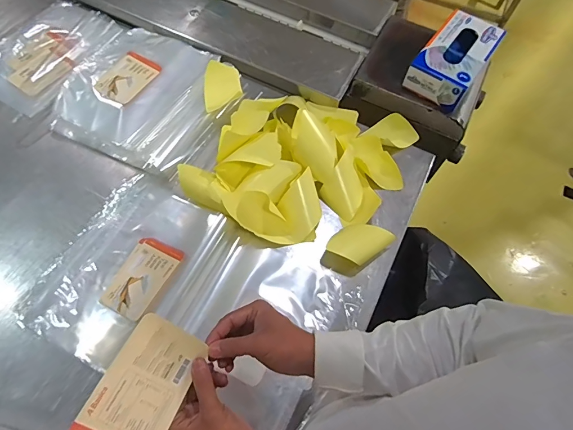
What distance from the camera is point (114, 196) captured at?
699 millimetres

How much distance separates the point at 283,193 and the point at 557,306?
1448mm

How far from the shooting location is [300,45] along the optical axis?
33.94 inches

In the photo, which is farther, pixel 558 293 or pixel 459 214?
pixel 459 214

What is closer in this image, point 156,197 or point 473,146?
point 156,197

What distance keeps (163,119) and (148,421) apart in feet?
1.90

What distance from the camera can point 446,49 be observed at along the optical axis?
0.77m

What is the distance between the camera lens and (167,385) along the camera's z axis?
15.28 inches

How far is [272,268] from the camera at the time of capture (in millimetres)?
651

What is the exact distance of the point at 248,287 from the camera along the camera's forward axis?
0.63 meters

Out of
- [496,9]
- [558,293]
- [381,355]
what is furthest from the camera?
[496,9]

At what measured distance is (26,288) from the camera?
2.036ft

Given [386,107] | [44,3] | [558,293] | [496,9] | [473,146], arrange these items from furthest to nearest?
[496,9], [473,146], [558,293], [44,3], [386,107]

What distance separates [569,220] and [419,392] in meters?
1.89

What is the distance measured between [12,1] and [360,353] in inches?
47.82

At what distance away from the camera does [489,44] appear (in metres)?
0.79

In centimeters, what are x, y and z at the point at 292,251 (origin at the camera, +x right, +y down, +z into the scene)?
(1.2, 6.7, 66.9)

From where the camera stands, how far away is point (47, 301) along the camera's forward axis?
599 millimetres

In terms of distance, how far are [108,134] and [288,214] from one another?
16.18 inches

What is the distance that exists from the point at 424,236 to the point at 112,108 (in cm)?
86.5

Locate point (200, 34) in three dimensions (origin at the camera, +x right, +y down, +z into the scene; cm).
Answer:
(-20.8, -43.5, 87.1)

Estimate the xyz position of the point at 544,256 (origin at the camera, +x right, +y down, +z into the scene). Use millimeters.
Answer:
(1140, 185, 1596)

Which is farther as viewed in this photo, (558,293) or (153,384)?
(558,293)
